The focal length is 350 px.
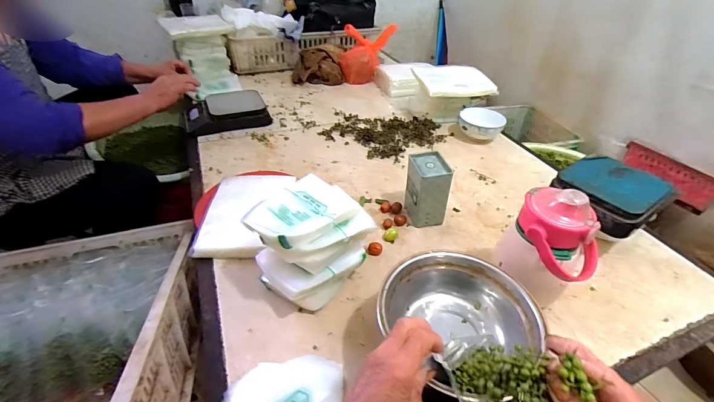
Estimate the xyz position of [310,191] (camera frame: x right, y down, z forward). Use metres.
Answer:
(-0.071, -0.014, 0.536)

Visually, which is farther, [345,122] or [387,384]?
[345,122]

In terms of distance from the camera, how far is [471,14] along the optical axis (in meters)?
1.65

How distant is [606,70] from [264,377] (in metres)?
1.52

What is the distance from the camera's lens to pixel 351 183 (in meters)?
0.79

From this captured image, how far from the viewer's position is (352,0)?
1.29 metres

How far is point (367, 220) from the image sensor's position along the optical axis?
518 millimetres

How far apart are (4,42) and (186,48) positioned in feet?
1.44

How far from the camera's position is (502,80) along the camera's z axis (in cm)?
162.5

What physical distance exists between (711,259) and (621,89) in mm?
645

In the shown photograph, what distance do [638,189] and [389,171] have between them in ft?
1.52

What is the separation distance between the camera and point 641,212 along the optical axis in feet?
1.86

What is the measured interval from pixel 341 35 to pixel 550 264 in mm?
1159

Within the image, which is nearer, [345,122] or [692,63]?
[345,122]

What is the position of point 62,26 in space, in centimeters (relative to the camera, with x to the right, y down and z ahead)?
(-87.9, -52.0, 103.9)

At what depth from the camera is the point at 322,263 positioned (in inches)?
18.82

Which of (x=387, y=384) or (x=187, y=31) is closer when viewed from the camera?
(x=387, y=384)

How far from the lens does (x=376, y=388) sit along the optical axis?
275 mm

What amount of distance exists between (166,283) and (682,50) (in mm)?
1555

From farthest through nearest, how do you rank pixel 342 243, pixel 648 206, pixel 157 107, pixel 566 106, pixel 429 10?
pixel 429 10
pixel 566 106
pixel 157 107
pixel 648 206
pixel 342 243

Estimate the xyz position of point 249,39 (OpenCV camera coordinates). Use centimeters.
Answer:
(-37.3, -56.0, 121.0)

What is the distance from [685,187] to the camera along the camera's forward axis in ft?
3.62

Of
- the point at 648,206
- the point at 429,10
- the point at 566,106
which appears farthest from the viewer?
the point at 429,10
